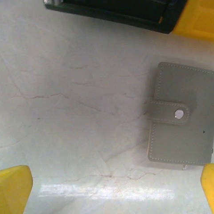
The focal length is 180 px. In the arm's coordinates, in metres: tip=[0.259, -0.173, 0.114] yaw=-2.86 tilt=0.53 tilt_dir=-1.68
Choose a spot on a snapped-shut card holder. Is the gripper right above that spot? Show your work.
Snapped-shut card holder: at (183, 117)
Spot straight below the gripper: (96, 143)
Offset right in the image: about 0.087 m
Offset up in the image: about 0.027 m
Image right, in the arm's axes = (cos(yaw), sin(yaw)) = (cos(-2.86), sin(-2.86)) = (-0.961, -0.278)
Image up, in the arm's axes = (-sin(yaw), cos(yaw)) = (0.278, -0.961)
Move = offset right * image right + offset up * image up = 0.087 * (-0.961, -0.278) + 0.027 * (0.278, -0.961) = (-0.076, -0.050) m
New position = tip + move = (0.259, -0.173) + (-0.076, -0.050) = (0.183, -0.223) m
Length of the move = sqrt((-0.076)^2 + (-0.050)^2) = 0.091 m
Lined up (within 0.02 m)? 0.091 >= 0.02, so no
